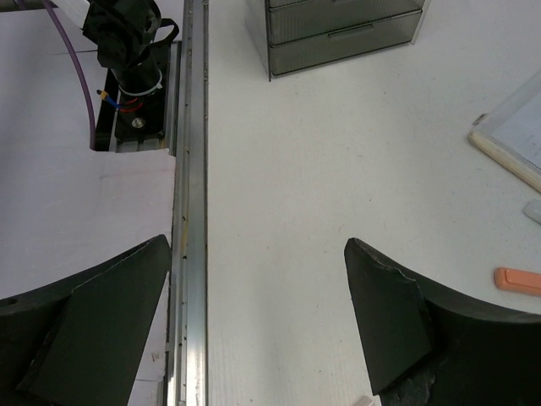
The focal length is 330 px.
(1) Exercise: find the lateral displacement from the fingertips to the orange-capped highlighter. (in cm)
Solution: Right: 26.1 cm
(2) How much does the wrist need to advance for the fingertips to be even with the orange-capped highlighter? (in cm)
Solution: Approximately 7.5 cm
